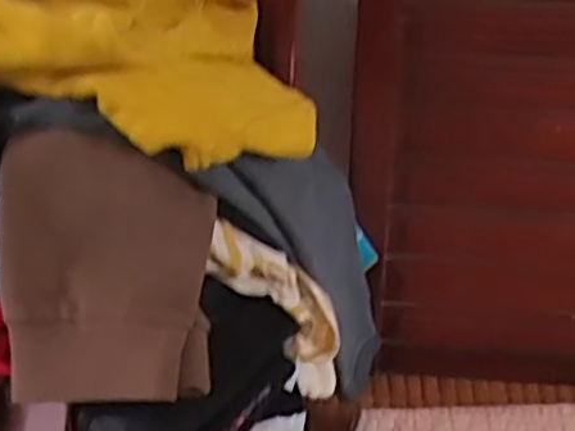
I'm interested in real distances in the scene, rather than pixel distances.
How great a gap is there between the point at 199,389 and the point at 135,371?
47 millimetres

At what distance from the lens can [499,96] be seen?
84.1cm

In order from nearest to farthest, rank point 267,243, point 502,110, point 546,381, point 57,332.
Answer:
point 57,332
point 267,243
point 502,110
point 546,381

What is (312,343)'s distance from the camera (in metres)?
0.63

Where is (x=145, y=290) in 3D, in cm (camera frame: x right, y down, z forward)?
(-9.6, 5.1, 53.3)

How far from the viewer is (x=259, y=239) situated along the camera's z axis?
608 mm

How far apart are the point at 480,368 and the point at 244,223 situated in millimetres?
466

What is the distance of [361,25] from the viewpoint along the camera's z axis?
0.84 metres

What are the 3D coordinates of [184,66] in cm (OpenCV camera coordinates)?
(-7.7, -11.2, 58.8)

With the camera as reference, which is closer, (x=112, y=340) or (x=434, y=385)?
(x=112, y=340)

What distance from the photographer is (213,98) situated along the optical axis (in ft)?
1.89

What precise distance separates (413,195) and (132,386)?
0.46 m

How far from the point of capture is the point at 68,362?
509 millimetres

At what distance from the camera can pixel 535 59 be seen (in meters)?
0.82

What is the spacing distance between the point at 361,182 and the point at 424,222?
3.25 inches

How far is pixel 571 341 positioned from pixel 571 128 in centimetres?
24.9

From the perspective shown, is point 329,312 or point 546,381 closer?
point 329,312

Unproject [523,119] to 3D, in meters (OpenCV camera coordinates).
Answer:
(0.251, -0.102, 0.849)

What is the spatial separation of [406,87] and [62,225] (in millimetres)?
449

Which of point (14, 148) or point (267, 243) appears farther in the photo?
point (267, 243)

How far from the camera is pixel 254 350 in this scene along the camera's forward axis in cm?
58.3

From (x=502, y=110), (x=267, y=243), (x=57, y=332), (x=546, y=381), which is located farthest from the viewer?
(x=546, y=381)

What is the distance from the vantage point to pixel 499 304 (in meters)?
0.90
